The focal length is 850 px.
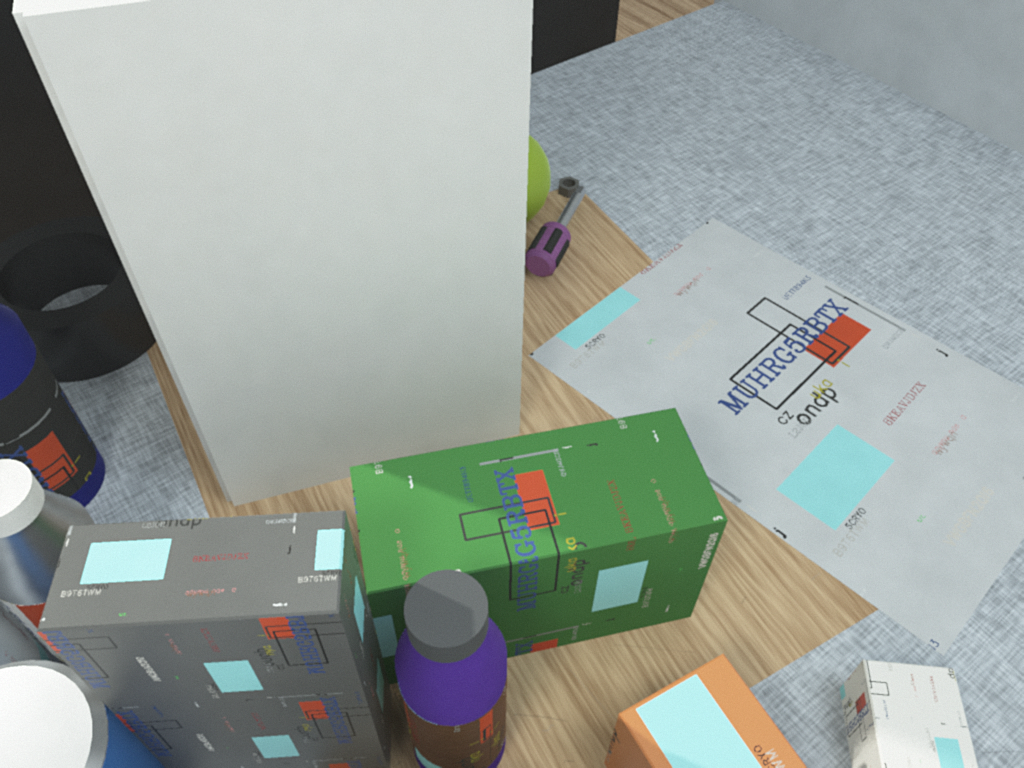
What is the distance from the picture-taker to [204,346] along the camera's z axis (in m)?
0.398

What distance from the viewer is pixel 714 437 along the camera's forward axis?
0.529m

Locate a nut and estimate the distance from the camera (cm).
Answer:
(567, 186), 69.5 cm

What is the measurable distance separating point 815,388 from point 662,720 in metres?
0.282

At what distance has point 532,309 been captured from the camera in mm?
602

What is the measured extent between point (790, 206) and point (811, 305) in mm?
115

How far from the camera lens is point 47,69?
0.943 ft

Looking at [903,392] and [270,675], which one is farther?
[903,392]

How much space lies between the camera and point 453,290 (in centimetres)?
42.2

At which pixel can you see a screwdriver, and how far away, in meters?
(553, 240), 0.612 meters

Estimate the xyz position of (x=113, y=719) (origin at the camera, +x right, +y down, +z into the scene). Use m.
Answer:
(-0.149, 0.125, 0.317)

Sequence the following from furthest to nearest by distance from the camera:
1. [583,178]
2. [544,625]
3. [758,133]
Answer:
[758,133]
[583,178]
[544,625]

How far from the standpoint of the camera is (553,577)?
379 mm

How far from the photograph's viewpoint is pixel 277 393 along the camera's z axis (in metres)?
0.436

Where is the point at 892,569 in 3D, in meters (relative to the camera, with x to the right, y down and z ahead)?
(0.211, 0.103, 0.471)

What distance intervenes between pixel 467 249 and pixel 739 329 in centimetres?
26.0

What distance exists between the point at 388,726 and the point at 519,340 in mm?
205

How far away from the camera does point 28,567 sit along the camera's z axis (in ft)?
1.161

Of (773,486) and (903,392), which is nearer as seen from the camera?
(773,486)
